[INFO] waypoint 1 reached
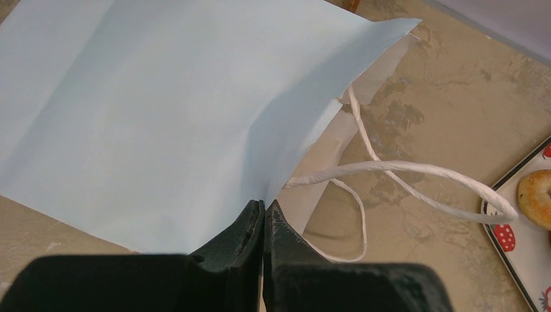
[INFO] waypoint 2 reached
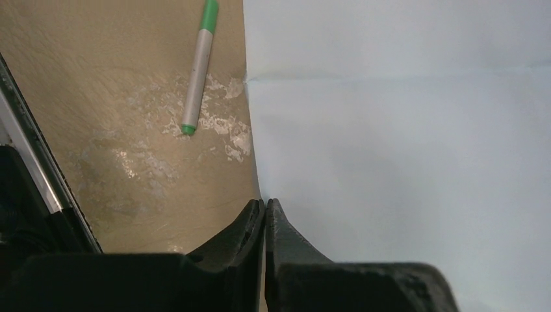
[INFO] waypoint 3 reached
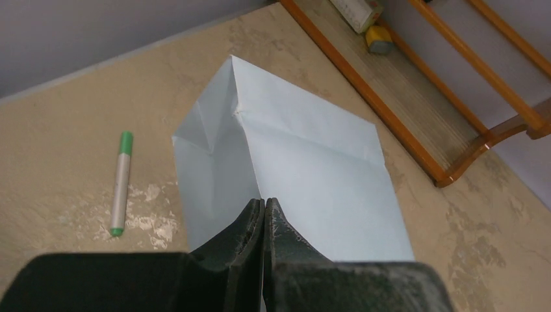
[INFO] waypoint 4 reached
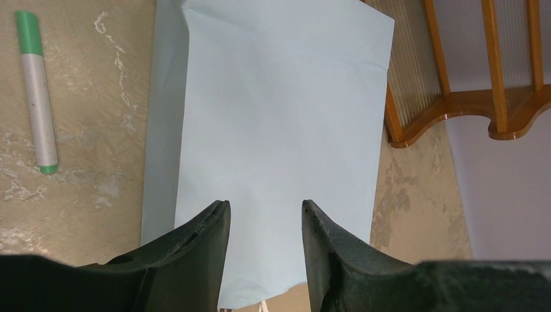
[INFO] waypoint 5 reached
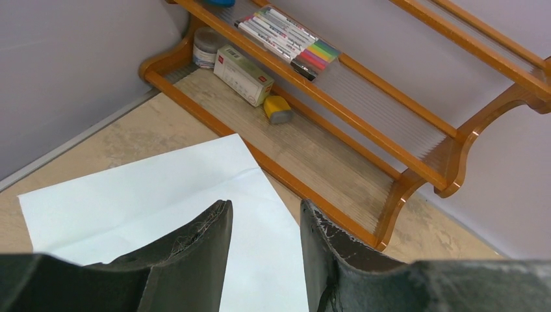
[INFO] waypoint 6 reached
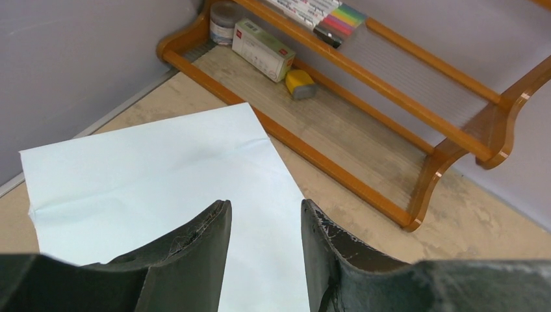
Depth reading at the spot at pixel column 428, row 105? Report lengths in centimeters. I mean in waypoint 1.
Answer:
40.7 cm
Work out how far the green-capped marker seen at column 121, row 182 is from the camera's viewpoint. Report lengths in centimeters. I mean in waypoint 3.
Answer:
31.5 cm
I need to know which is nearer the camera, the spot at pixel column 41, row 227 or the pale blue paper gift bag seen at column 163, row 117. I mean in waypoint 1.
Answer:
The pale blue paper gift bag seen at column 163, row 117
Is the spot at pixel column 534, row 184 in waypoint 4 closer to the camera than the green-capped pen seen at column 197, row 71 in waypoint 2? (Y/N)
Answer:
N
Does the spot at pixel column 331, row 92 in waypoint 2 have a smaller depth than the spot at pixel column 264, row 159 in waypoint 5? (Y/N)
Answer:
Y
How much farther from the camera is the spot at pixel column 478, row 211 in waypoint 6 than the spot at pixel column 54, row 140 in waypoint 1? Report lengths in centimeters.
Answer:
26.7 cm
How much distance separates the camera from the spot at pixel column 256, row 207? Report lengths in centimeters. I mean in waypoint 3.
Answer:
12.6 cm
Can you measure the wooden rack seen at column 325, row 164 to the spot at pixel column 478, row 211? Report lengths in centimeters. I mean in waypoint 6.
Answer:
30.3 cm
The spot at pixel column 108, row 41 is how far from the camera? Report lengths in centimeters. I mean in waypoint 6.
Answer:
36.2 cm
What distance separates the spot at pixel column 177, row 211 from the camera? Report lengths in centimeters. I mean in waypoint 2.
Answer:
24.5 cm
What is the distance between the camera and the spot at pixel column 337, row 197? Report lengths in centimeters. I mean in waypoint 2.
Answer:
22.5 cm
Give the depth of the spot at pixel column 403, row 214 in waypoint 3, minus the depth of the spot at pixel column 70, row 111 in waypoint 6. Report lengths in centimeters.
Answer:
5.6 cm
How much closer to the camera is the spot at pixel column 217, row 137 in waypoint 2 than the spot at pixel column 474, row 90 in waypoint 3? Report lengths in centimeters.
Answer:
26.5 cm
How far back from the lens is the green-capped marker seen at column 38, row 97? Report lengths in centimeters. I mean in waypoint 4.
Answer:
21.5 cm
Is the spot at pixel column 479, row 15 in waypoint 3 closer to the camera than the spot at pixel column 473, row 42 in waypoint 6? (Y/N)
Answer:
N
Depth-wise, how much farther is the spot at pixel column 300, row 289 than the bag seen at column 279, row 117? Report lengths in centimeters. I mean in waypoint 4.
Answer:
19.2 cm
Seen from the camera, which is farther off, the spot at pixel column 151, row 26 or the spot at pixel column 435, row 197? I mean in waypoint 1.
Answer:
The spot at pixel column 435, row 197
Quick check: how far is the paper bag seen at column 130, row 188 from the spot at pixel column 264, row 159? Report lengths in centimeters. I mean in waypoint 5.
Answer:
23.0 cm
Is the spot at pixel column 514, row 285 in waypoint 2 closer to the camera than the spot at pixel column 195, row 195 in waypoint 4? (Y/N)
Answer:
N
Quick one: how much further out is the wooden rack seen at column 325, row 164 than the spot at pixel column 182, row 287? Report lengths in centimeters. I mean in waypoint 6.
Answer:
35.4 cm
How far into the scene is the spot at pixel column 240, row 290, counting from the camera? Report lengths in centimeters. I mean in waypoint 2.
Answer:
6.4 cm
